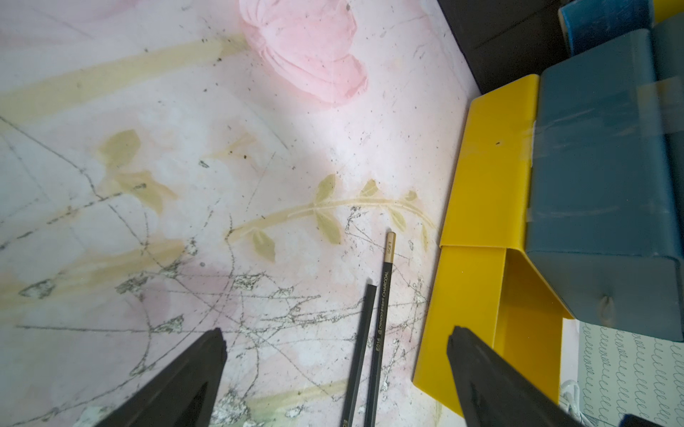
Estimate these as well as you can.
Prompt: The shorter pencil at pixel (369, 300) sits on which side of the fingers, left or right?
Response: Right

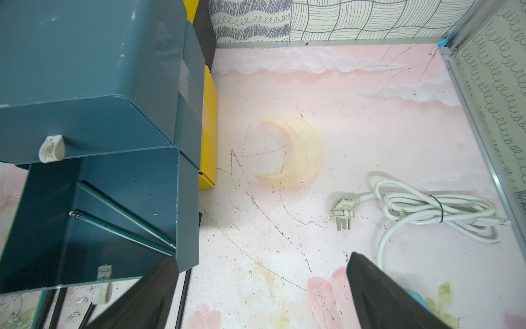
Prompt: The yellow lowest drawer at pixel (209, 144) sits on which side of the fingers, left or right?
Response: Left

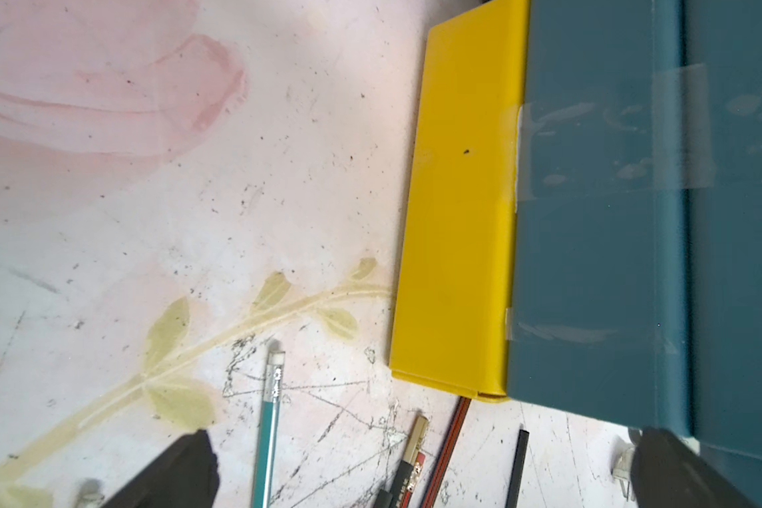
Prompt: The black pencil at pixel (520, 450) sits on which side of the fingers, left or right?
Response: Right

